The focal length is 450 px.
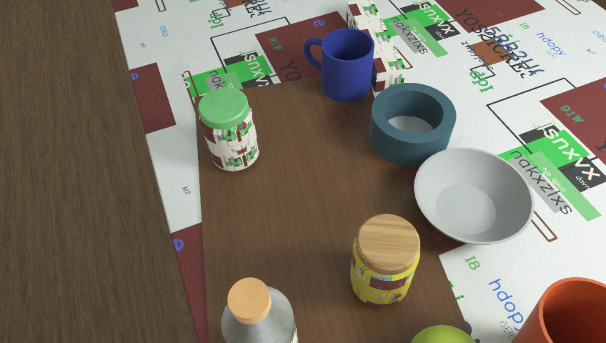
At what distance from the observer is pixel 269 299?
321 millimetres

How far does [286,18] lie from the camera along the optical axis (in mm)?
792

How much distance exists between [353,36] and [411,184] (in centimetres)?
23.4

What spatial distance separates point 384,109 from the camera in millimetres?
592

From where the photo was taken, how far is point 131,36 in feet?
2.567

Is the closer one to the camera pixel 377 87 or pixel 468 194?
pixel 468 194

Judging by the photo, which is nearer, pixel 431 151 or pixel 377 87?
pixel 431 151

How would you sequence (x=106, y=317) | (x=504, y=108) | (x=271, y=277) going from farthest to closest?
(x=106, y=317), (x=504, y=108), (x=271, y=277)

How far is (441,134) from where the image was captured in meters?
0.552

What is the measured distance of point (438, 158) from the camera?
550 millimetres

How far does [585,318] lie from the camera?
0.400 meters

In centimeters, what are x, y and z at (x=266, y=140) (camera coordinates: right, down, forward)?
(-5.0, -4.3, 62.3)

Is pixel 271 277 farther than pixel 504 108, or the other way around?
pixel 504 108

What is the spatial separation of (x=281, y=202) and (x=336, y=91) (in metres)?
0.192

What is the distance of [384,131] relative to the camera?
0.559 metres

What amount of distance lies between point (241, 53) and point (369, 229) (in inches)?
17.16

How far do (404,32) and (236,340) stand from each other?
0.594 meters

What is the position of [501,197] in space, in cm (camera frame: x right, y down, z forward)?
(24.0, 3.2, 54.0)

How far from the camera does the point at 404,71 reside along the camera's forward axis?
647 millimetres

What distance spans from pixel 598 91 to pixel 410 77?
0.270m

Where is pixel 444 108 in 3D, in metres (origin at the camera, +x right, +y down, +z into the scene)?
(0.183, -0.082, 0.578)

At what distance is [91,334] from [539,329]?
4.117ft

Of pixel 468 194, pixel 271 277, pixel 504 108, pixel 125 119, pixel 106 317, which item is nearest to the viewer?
pixel 271 277
